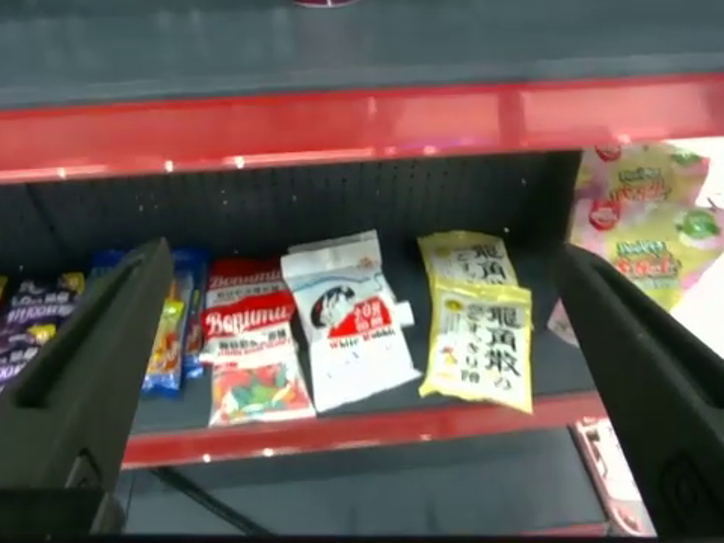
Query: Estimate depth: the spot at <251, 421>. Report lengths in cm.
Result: 57.7 centimetres.
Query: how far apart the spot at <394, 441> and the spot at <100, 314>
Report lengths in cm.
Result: 58.5 centimetres.
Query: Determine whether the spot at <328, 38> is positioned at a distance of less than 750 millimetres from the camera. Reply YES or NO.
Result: YES.
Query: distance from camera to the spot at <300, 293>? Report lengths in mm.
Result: 661 millimetres.
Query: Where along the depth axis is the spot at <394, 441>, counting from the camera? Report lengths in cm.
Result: 63.1 centimetres.
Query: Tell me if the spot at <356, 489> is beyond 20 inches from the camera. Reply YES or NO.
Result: YES.
